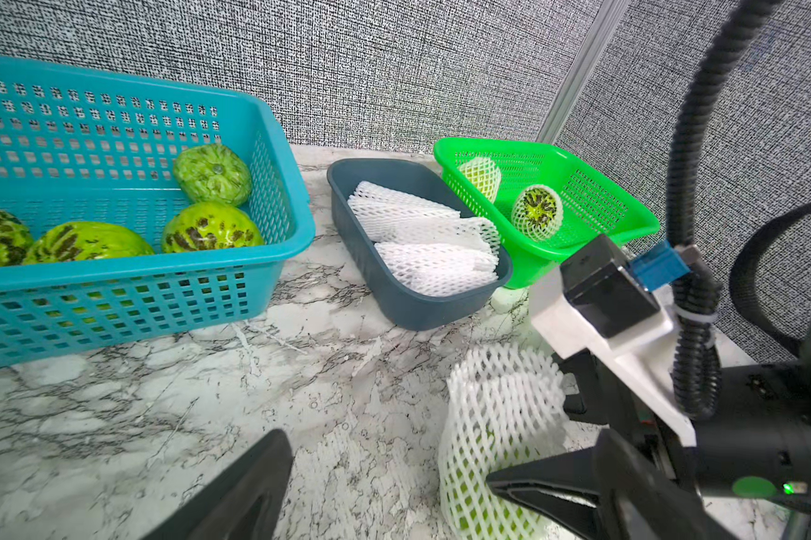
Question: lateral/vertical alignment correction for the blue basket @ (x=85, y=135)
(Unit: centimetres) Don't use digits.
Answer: thirty-four centimetres left and six centimetres up

